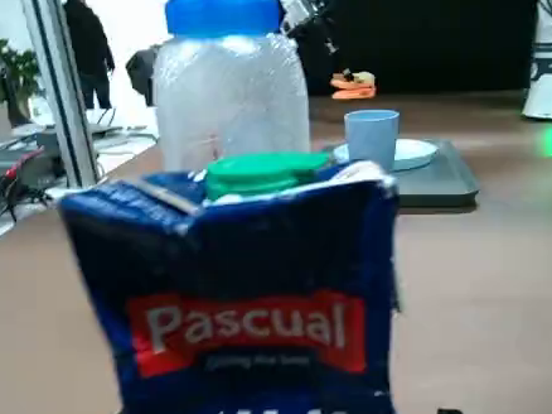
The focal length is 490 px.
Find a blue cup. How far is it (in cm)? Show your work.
Location: (373, 129)
Opposite edges: (347, 140), (396, 140)
Span in the image = 396 - 347 = 49 px
Real span ~ 7.1 cm
Depth = focal length * real span / span in the image = 490 * 7.1 / 49 = 71.0 cm
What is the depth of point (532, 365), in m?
0.355
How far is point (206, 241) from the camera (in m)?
0.100
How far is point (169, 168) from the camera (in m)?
0.281
